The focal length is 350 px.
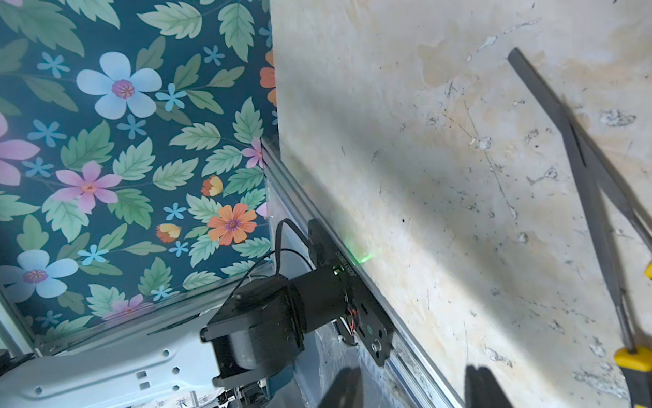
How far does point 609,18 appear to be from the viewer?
122mm

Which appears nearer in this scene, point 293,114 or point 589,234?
point 589,234

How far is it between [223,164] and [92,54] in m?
0.22

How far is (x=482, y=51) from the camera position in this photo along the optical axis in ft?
0.60

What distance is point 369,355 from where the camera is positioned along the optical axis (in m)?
0.41

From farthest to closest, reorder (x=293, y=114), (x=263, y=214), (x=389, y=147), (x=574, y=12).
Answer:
1. (x=263, y=214)
2. (x=293, y=114)
3. (x=389, y=147)
4. (x=574, y=12)

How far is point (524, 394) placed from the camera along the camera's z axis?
218mm

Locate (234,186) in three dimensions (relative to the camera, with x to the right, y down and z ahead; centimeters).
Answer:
(-15.7, -3.2, 68.6)

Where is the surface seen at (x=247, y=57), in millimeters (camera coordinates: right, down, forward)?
(-117, -217, 580)

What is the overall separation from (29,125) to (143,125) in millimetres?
117

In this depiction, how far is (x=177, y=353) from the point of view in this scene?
1.206 feet

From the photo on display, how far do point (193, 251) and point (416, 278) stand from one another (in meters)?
0.52

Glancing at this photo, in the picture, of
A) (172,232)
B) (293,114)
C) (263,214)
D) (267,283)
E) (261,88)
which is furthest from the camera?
(263,214)

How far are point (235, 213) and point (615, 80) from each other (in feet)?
2.16

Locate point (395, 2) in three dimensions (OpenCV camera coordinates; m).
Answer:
(0.051, -0.137, 0.244)

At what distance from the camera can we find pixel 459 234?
239mm

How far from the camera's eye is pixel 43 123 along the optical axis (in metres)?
0.54

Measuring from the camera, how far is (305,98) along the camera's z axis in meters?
0.43

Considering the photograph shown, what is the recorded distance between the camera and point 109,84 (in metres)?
0.54

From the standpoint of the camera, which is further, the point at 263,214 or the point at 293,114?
the point at 263,214

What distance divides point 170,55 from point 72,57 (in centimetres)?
10.5

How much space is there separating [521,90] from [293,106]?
34.4cm
